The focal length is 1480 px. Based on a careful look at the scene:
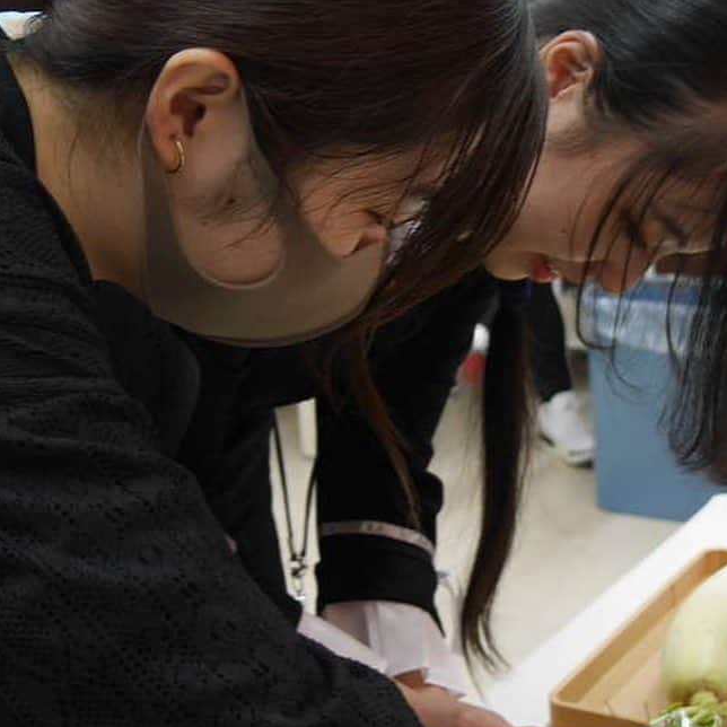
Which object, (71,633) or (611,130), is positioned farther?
(611,130)

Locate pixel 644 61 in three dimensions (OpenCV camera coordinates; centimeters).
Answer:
(20, -21, 104)

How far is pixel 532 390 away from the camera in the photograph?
4.18 feet

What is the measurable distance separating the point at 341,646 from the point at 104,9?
0.65 m

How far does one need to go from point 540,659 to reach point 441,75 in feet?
2.42

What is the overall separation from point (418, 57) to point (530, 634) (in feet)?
6.88

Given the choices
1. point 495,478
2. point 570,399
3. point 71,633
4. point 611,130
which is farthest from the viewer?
point 570,399

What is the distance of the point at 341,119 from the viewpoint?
665 millimetres

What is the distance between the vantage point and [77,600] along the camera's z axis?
59cm

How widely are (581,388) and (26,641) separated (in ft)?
11.4

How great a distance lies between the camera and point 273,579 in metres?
1.29

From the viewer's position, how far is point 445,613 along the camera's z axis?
2.69 meters

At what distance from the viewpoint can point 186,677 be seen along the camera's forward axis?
1.99ft

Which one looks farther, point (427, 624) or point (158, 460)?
point (427, 624)

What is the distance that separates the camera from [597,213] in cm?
108

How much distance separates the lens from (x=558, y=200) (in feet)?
3.55

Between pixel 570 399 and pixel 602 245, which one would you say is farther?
pixel 570 399

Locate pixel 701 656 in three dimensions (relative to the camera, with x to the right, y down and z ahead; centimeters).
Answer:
(27, 23, 115)

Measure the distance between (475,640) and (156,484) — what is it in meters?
0.71

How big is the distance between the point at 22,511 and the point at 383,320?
16.3 inches

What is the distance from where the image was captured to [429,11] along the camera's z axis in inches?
25.9

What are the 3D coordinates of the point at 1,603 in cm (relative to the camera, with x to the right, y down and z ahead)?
(-14, 9, 59)

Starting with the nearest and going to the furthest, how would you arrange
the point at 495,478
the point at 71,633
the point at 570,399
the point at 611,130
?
the point at 71,633 < the point at 611,130 < the point at 495,478 < the point at 570,399
